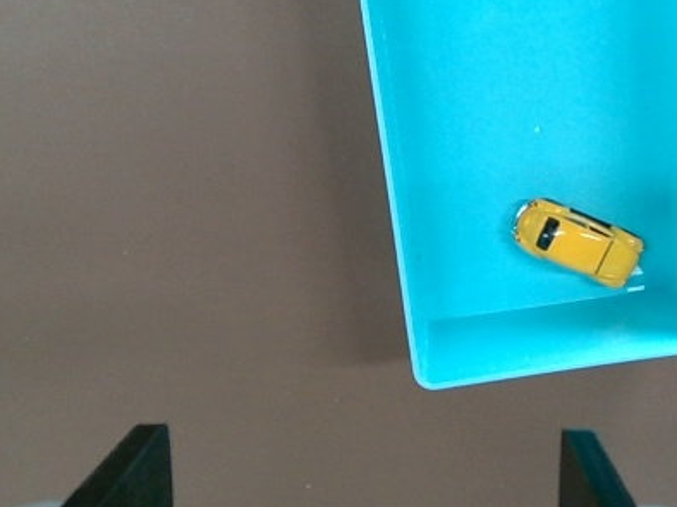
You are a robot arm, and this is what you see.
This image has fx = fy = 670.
Operator: Move the end effector until it points at the turquoise bin at 554,28 — how far in each direction, sideways and vertical (centimeters)? A rough figure will do. Just the number. Count right and down as positive.
Robot: [+12, -15]
Operator: what's the forward distance to the yellow car at 561,234 from the fingertips along the tool axis
(in centimeters) A rough figure will do. Just the number.
Robot: 36
Operator: is the gripper right of the yellow car at 561,234
True or false?
Robot: false
